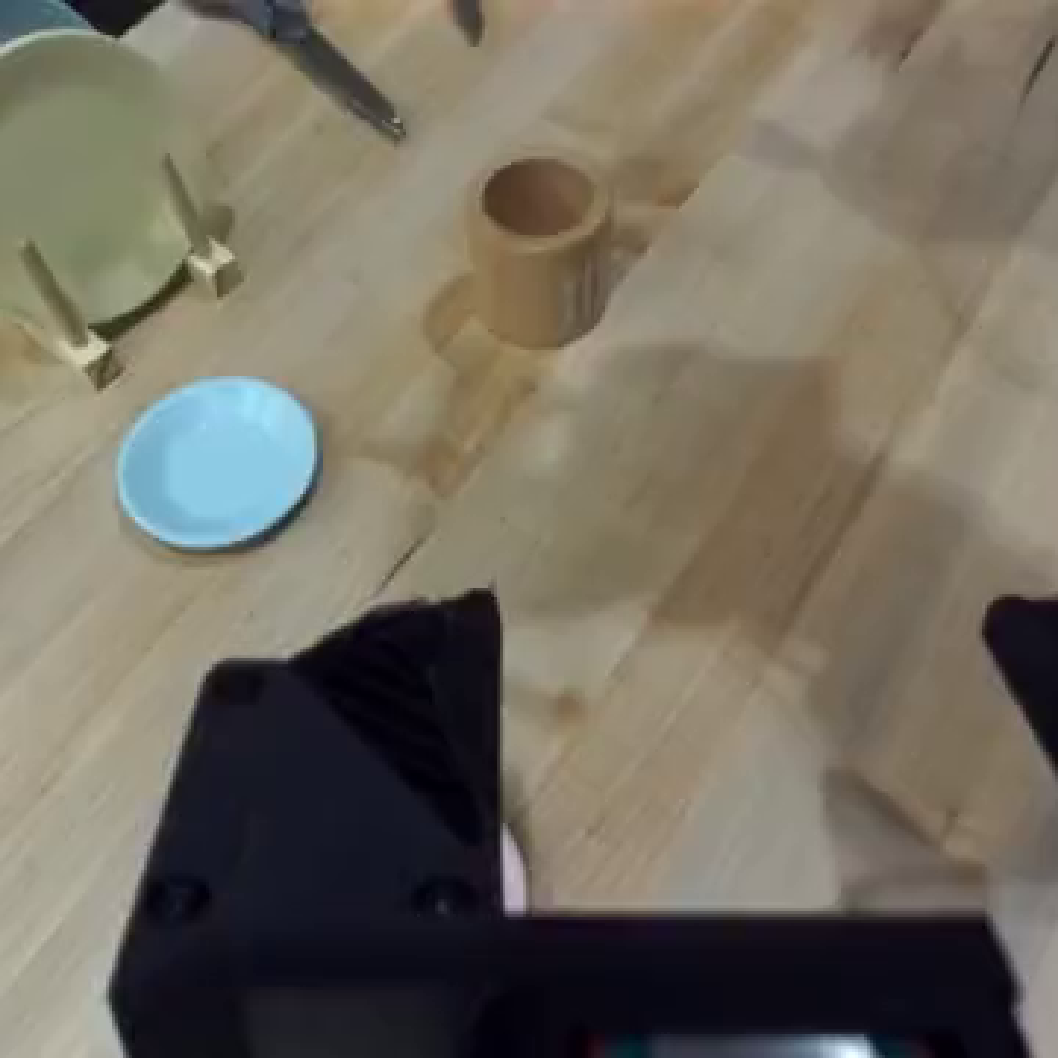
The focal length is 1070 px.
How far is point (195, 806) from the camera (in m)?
0.121
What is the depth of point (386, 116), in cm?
52.5
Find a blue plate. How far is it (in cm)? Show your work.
Location: (221, 454)
Edges: (119, 464), (315, 464)
Span in pixels = 315 - 119 = 196 px
Actual span ≈ 7.8 cm
Depth = focal length * actual span / span in pixels = 1070 * 7.8 / 196 = 42.6 cm
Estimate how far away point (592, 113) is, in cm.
52.5
